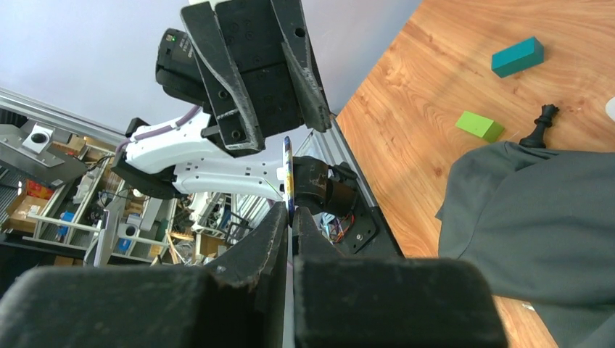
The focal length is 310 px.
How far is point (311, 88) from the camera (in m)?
0.178
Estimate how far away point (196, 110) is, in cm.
41.2
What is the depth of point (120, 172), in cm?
47.9
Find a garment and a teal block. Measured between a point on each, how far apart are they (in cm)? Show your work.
Garment: at (526, 214), depth: about 30.1 cm
Teal block: at (521, 56), depth: about 37.8 cm
Gap across the image: about 19.1 cm
Depth gap = 37.8 - 30.1 = 7.7 cm
Straight-line distance = sqrt(gap across the image^2 + depth gap^2) = sqrt(19.1^2 + 7.7^2) = 20.6 cm
